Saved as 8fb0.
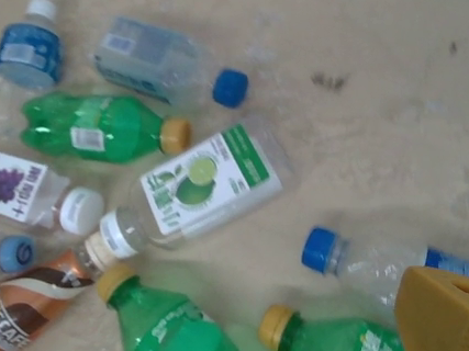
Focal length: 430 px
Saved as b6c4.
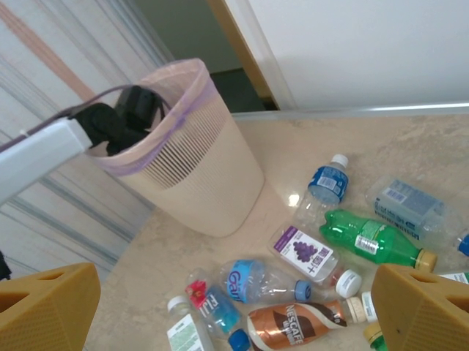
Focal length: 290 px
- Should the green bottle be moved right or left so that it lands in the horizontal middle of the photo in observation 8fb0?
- Right.
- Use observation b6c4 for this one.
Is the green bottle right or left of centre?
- Right.
